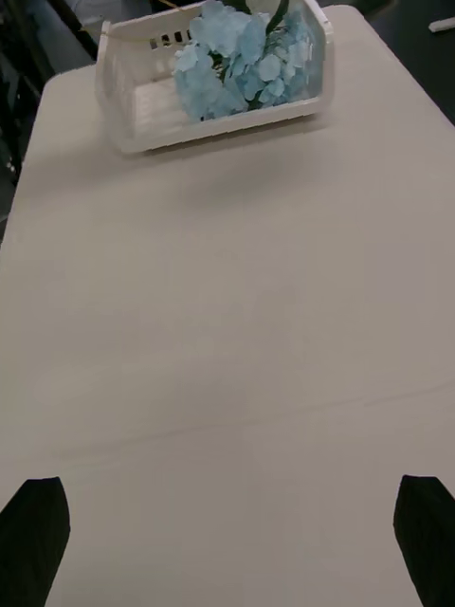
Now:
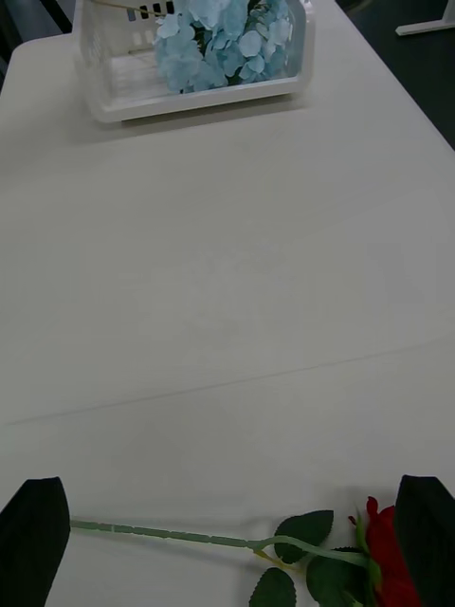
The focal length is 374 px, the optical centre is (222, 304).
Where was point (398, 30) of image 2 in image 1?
[431, 27]
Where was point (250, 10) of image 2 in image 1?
[269, 33]
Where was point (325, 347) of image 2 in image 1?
[348, 384]
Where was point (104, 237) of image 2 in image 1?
[127, 269]
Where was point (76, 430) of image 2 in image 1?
[99, 467]
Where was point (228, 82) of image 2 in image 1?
[249, 107]
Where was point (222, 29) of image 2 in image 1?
[240, 55]
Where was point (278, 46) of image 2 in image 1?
[297, 69]
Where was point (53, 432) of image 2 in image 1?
[77, 469]
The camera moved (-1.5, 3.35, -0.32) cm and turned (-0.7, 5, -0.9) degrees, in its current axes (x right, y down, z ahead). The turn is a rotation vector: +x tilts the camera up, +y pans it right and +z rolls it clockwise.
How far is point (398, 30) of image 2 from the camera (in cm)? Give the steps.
In image 1: (431, 27)
Lens distortion: small
With the camera's turn undone = (431, 27) rotated by (0.7, -5, 0.9) degrees = (396, 35)
Parallax in y = 35 - 30 = 5 px, too small to triangulate
Depth ≈ 222.5 cm
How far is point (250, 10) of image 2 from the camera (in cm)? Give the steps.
In image 1: (269, 33)
Lens distortion: too large to triangulate
Depth ≈ 58.8 cm
